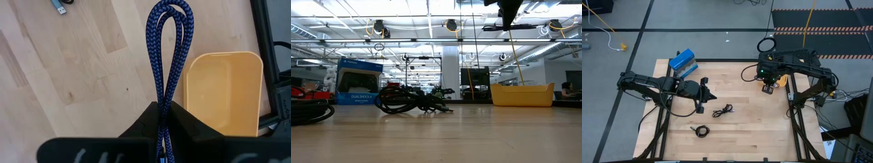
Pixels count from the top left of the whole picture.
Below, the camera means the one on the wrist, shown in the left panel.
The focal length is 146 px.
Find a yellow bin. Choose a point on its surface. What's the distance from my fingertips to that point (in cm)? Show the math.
Where the fingertips would meet: pixel (159, 106), depth ≈ 10.9 cm
Yellow bin: pixel (225, 93), depth ≈ 36.2 cm
Ahead = object depth - fingertip depth = 36.2 - 10.9 = 25.3 cm
Right of the fingertips ≈ 18.9 cm
Down from the fingertips ≈ 1.0 cm
Total distance = √(ahead² + right² + down²) = √(25.3² + 18.9² + 1.0²) = 31.6 cm
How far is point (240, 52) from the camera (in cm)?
27.3
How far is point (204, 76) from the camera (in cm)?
35.1
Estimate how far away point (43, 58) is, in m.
0.319
